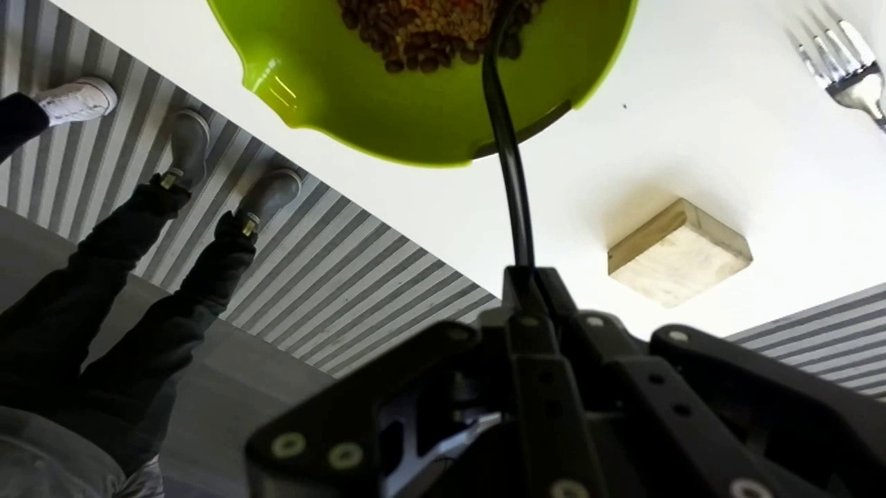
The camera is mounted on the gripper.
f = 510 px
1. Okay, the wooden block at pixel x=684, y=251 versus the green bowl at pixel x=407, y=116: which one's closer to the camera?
Pretty sure it's the green bowl.
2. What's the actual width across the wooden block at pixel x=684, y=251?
About 8.1 cm.
